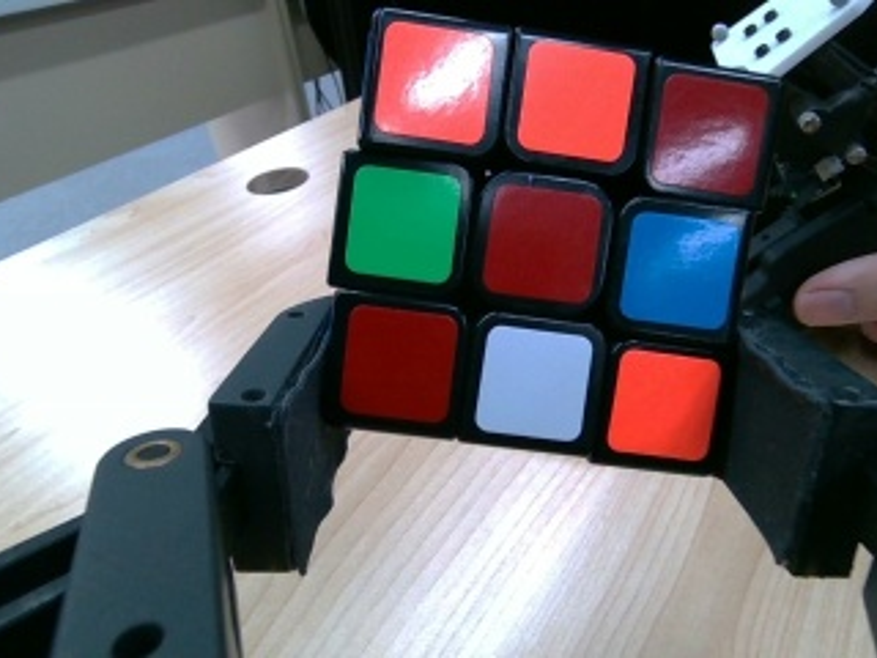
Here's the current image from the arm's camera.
estimated width of the colour cube at (552, 187) (millimetres) = 60
